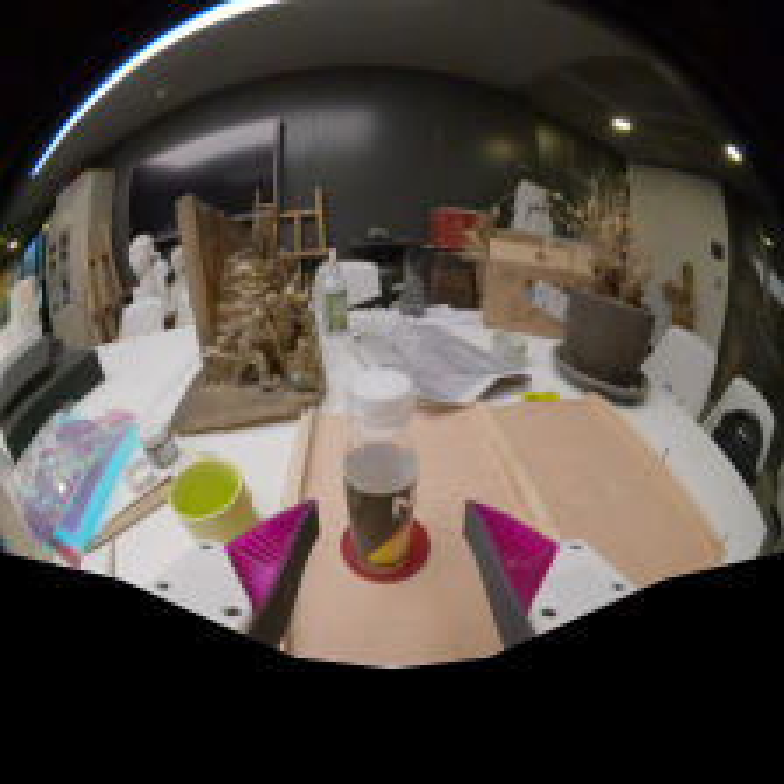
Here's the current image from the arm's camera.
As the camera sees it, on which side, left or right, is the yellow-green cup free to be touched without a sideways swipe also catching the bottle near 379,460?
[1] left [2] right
[1] left
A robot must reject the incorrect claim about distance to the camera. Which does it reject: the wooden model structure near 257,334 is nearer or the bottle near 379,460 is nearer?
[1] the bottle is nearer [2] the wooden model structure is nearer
[2] the wooden model structure is nearer
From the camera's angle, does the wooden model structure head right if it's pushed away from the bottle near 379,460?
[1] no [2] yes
[1] no
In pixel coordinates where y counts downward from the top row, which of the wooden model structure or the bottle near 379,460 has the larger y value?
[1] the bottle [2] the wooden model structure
[1] the bottle
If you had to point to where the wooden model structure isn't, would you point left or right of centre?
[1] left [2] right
[2] right
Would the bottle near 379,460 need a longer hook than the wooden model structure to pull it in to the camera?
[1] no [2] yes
[1] no
